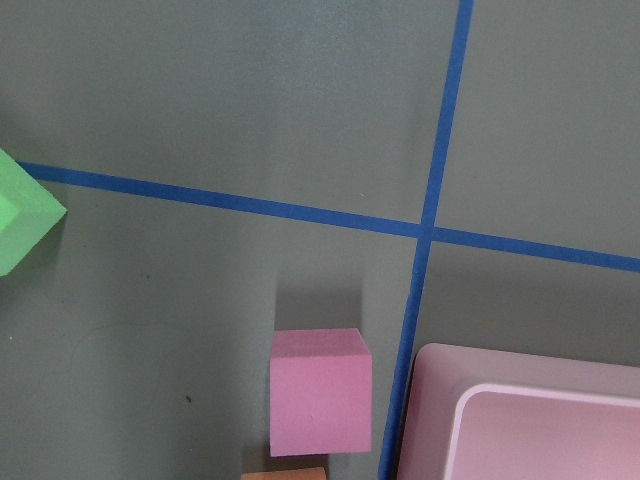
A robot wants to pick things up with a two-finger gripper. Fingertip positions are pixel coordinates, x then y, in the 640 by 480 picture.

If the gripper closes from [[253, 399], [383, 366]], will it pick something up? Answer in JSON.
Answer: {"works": true}

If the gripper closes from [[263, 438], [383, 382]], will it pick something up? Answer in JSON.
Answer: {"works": true}

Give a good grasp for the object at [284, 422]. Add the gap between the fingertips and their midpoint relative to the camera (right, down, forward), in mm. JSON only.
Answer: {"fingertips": [[256, 387], [380, 385]], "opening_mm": 81, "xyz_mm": [-1, 96, 298]}

